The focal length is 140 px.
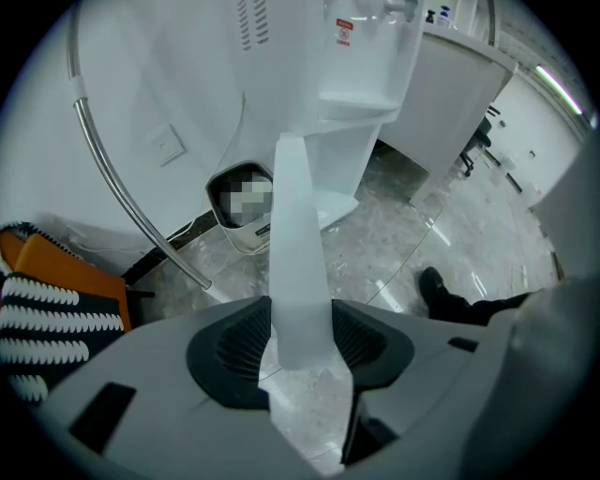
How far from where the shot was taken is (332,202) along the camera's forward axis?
21.75 inches

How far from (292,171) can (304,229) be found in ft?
0.21

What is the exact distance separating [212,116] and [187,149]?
11.6 centimetres

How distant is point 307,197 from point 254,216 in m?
0.26

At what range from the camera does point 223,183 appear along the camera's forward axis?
0.43 metres

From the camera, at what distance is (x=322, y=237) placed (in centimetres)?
55.4

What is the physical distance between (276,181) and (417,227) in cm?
74.9

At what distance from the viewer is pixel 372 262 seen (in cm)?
50.5

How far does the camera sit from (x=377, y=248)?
53.1 centimetres

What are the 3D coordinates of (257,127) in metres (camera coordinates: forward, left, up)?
(0.349, 0.126, 0.319)

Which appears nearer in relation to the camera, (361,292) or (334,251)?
(361,292)

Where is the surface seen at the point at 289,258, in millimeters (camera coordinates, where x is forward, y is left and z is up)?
(108, 8, -17)

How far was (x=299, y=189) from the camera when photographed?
128mm

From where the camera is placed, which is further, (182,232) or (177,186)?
(182,232)

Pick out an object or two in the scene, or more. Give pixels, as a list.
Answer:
- cabinet door [298,235]
- water dispenser [366,55]

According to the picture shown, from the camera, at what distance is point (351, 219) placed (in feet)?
1.95

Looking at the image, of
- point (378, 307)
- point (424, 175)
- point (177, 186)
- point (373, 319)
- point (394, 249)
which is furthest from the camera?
point (424, 175)

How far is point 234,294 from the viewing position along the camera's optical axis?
457 mm
